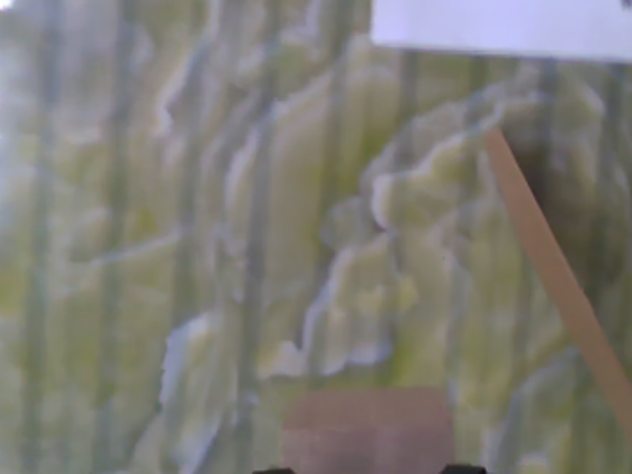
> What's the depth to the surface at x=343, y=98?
Roughly 459 millimetres.
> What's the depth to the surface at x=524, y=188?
Roughly 400 millimetres.
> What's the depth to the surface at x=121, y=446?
Roughly 478 millimetres.
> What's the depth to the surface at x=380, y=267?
Roughly 466 millimetres.
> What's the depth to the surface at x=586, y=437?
Roughly 469 millimetres.
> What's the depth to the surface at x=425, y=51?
Roughly 456 millimetres.
